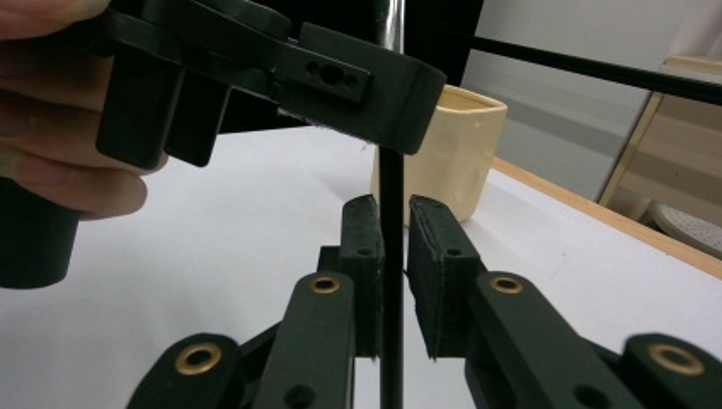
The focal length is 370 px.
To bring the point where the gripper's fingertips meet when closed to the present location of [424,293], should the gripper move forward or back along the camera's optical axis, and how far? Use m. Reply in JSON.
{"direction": "back", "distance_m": 0.031}

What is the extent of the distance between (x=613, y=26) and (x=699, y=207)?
626 millimetres

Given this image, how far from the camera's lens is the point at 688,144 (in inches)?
44.34

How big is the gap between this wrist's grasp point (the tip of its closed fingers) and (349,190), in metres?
0.27

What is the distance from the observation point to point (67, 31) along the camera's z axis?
3.71 inches

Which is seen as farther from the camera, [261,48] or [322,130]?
[322,130]

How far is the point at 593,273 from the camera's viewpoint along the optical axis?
301mm

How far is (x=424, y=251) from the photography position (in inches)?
3.18

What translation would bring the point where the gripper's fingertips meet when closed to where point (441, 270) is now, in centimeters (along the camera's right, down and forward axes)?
(0.7, 0.6, -4.0)

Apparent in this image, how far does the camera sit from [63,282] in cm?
22.4

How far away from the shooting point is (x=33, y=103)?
115 millimetres

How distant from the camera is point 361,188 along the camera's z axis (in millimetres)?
384

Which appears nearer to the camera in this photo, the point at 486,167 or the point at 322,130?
the point at 486,167

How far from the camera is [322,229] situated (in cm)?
30.9

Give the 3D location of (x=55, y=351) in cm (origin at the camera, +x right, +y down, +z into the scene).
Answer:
(-15.3, 7.4, 18.4)

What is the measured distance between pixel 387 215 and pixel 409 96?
28 millimetres

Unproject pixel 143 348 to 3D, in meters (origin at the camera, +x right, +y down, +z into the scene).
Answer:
(-0.112, 0.075, 0.191)

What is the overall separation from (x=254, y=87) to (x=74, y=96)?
6.6cm

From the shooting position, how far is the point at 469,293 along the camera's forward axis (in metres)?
0.07

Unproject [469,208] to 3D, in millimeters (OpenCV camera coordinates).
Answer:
(97, 4, 329)

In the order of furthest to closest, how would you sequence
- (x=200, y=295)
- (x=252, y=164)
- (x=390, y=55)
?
(x=252, y=164) > (x=200, y=295) > (x=390, y=55)

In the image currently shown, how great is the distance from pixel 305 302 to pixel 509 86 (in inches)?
64.76

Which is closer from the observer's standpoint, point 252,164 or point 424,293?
point 424,293

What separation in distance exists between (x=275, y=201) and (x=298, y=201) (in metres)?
0.02

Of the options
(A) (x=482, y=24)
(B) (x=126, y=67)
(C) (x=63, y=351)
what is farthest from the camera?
(A) (x=482, y=24)

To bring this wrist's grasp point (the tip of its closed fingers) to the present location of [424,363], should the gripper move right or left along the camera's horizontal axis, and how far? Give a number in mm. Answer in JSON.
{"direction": "right", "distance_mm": 27}

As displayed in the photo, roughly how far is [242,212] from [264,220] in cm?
2.3
